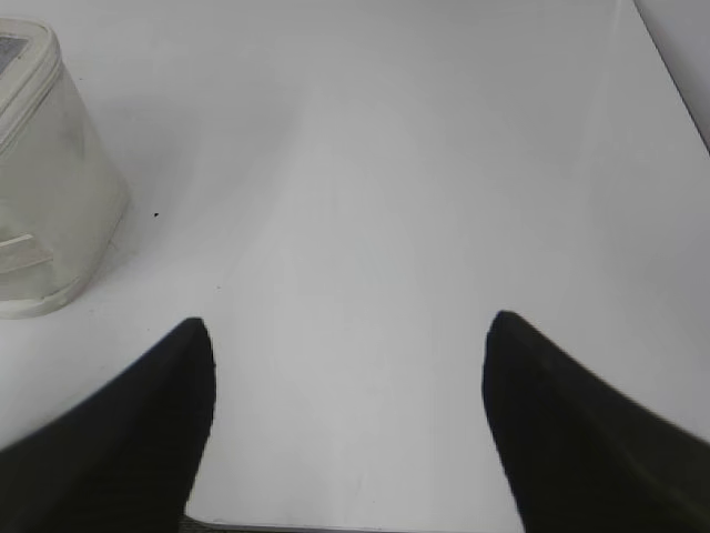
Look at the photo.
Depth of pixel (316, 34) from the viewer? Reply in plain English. 55.1 centimetres or so.
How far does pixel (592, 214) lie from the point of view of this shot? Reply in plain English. I'd say 40.7 centimetres.
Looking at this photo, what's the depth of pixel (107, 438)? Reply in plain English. Maybe 7.5 centimetres.
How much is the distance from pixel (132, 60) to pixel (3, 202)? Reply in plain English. My estimate is 28.5 centimetres.
